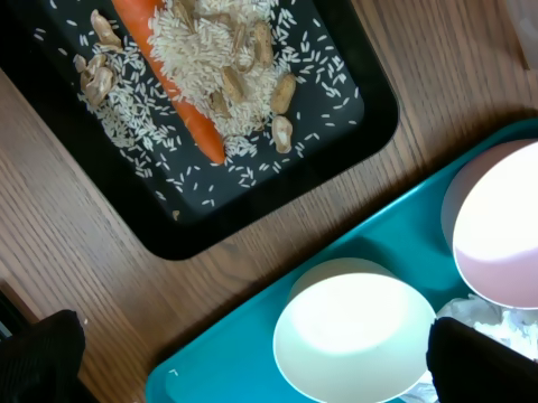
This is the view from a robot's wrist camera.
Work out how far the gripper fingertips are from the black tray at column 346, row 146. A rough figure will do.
I'd put it at 19 centimetres.

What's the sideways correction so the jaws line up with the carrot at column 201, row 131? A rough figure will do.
For the carrot at column 201, row 131: 4 centimetres left.

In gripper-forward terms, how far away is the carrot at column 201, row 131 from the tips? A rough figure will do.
The carrot at column 201, row 131: 17 centimetres.

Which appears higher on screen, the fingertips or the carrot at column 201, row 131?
The carrot at column 201, row 131 is higher in the image.

